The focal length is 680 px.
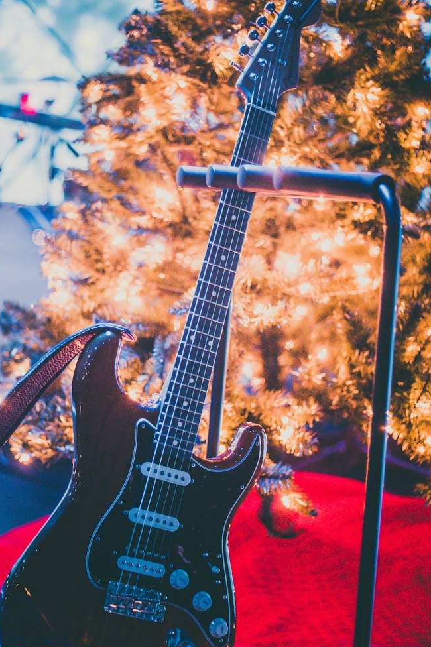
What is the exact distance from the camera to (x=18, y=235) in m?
3.09

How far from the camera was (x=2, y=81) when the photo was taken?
12.0 feet

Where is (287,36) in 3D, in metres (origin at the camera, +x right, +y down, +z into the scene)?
(0.14, -0.58, 1.37)

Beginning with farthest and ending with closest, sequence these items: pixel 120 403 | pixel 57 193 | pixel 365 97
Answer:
1. pixel 57 193
2. pixel 365 97
3. pixel 120 403

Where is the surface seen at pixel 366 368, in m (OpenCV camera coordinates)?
(0.41, 0.12, 1.88)

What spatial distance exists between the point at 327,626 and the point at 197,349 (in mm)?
856

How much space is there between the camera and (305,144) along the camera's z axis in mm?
1798

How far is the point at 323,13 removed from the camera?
5.89ft

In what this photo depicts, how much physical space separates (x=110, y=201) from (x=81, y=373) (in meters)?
1.01

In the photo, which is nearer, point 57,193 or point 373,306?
point 373,306

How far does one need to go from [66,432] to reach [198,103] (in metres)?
1.01

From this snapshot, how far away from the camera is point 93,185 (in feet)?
6.52

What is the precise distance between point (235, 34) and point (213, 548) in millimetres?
1346

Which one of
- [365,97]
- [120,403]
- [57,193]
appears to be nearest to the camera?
[120,403]

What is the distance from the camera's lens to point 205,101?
1.91 meters

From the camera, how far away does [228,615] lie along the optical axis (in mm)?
1107

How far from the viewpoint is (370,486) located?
95cm

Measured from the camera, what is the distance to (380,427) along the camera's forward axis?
952 mm

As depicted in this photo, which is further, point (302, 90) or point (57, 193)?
point (57, 193)

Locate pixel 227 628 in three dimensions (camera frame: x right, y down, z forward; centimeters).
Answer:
(2, 48, 110)

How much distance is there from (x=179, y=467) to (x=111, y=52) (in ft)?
4.55

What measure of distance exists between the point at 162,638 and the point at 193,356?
45cm

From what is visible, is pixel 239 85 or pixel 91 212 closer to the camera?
pixel 239 85
